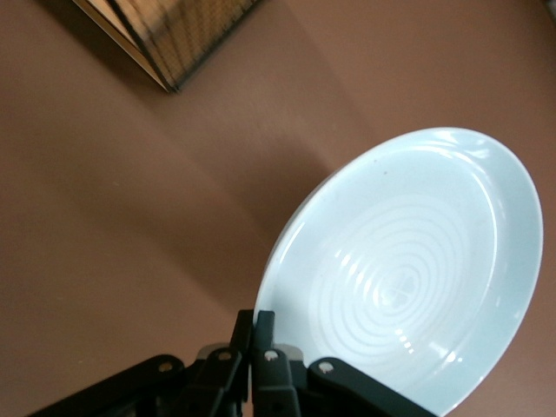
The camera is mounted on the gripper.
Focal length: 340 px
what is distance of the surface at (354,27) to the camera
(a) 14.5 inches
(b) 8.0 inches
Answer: a
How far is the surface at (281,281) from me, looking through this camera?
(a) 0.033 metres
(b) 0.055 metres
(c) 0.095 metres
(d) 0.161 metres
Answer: d
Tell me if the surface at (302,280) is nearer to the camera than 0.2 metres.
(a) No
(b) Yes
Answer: b
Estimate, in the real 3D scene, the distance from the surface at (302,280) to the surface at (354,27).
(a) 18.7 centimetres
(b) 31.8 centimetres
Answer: b
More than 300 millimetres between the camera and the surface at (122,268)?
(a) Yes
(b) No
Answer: a
